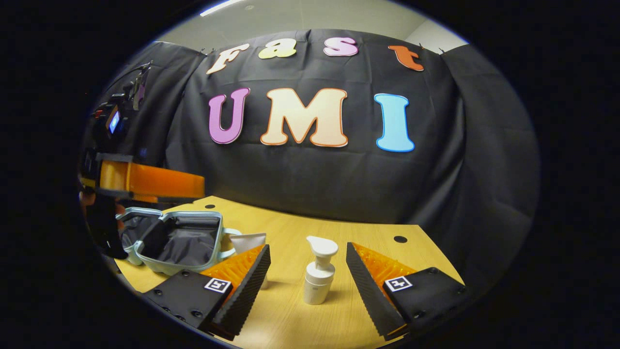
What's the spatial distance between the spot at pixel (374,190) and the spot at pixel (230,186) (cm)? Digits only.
69.2

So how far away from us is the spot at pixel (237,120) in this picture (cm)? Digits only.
64.0

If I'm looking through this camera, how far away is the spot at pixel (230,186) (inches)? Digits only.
28.7

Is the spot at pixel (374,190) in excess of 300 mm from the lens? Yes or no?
Yes.

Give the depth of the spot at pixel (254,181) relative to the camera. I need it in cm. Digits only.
69.5

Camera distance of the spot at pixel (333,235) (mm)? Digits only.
525

